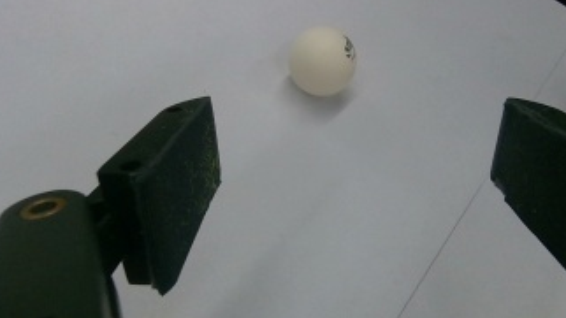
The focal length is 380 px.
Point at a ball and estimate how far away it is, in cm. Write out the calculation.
Location: (324, 62)
Endpoints: (322, 27), (322, 95)
Span in the image = 95 - 27 = 68 px
Real span ≈ 3.8 cm
Depth = focal length * real span / span in the image = 380 * 3.8 / 68 = 21.2 cm
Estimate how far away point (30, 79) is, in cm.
19.4
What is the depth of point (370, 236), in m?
0.193
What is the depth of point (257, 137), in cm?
20.7
